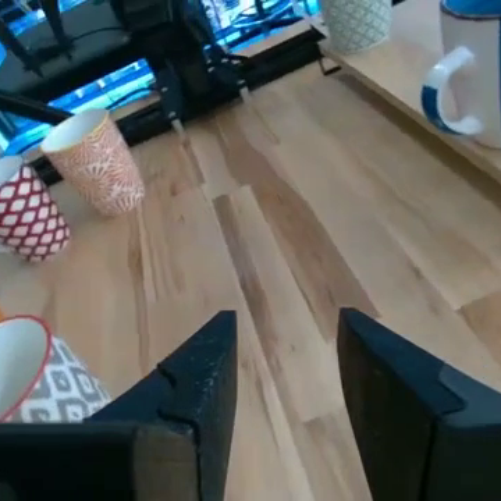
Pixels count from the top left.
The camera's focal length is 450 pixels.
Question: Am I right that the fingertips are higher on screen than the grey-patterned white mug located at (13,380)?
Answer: yep

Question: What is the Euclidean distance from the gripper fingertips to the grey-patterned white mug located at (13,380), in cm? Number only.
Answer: 26.0

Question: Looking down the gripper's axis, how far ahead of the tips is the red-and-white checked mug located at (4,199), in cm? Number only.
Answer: 35.5

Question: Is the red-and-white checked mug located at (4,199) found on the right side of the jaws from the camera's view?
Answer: nope

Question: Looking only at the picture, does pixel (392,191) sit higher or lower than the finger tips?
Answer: higher

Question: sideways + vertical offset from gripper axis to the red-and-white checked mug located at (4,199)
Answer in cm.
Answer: left 26.1, down 5.7

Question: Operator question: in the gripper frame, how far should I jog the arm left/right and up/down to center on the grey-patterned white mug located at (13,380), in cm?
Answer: left 16.6, down 13.0

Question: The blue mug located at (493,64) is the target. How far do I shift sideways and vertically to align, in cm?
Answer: right 14.0, up 6.6

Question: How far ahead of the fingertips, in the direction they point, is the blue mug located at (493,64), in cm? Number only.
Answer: 20.0

